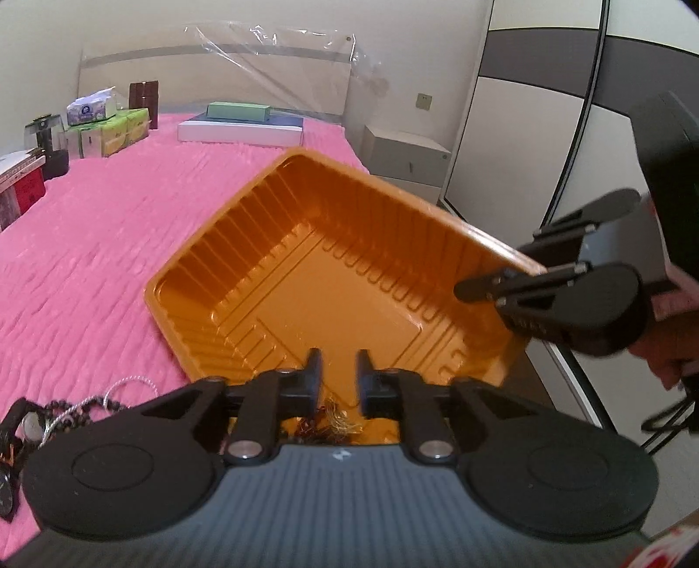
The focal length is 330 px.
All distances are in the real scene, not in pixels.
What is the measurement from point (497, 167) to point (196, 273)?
1455 millimetres

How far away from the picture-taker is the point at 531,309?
0.140m

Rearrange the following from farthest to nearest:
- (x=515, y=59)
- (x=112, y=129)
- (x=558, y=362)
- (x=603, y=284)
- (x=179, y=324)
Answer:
(x=515, y=59)
(x=558, y=362)
(x=112, y=129)
(x=179, y=324)
(x=603, y=284)

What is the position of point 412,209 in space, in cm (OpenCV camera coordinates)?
(5.0, -4.9, 22.7)

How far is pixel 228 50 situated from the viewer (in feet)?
4.047

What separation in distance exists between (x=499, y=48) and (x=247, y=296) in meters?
1.707

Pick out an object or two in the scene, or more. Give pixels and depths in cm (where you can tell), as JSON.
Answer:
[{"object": "orange plastic tray", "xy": [349, 271], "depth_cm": 28.5}, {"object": "watch", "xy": [32, 427]}]

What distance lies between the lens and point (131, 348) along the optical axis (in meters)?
0.237

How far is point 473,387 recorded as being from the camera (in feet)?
0.285

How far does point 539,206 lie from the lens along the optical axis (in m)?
1.079

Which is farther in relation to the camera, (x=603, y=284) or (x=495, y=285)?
(x=495, y=285)

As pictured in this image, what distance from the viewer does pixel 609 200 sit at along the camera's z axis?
5.74 inches

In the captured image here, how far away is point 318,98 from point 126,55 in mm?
1107

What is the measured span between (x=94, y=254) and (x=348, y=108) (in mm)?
1482

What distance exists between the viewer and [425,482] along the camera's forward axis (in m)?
0.051

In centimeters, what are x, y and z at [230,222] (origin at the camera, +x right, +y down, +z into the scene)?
(-10.0, -5.0, 27.8)

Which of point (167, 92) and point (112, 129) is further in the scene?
point (167, 92)

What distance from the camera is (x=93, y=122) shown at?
59.2 centimetres
